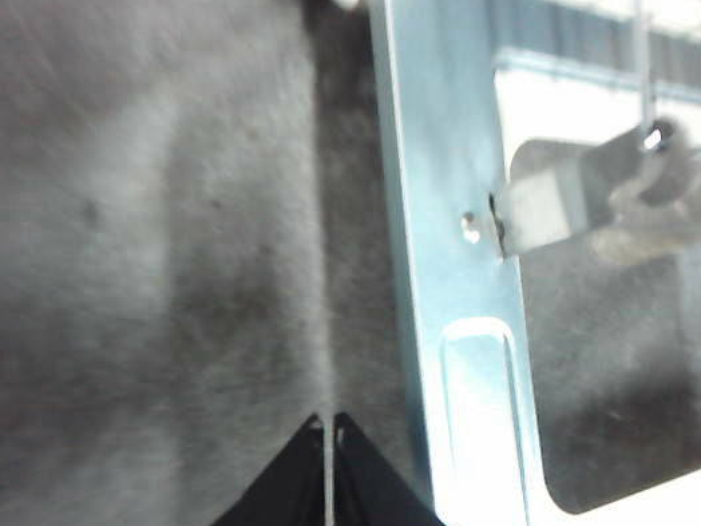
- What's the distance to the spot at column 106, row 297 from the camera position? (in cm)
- Approximately 12.8 cm.
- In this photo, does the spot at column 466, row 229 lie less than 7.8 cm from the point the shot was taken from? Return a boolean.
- False
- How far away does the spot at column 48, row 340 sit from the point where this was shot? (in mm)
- Approximately 121 mm.
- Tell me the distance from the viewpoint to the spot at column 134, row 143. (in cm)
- Approximately 13.6 cm.
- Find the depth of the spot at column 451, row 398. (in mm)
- Approximately 121 mm.
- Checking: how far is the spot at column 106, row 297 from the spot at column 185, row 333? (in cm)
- Approximately 1.9 cm.
